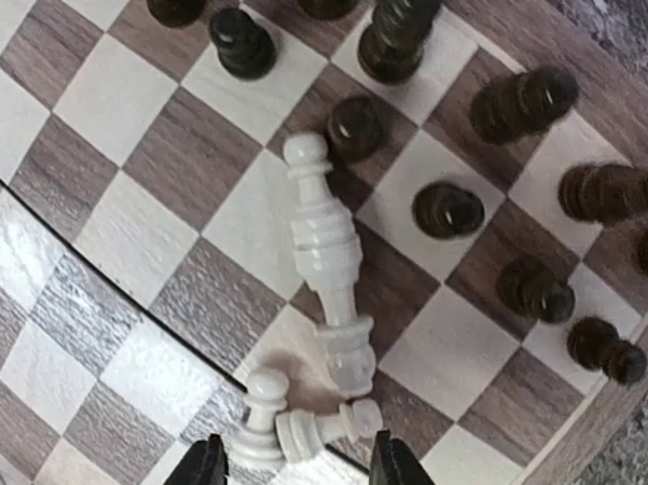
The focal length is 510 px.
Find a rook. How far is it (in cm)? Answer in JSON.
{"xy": [406, 9], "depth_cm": 8.8}
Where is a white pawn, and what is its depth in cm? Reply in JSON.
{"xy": [256, 448], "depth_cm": 12.6}
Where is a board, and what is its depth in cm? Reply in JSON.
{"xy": [71, 189], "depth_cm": 14.2}
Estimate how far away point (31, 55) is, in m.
0.14
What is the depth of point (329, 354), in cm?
12.6
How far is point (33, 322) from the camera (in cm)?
14.5
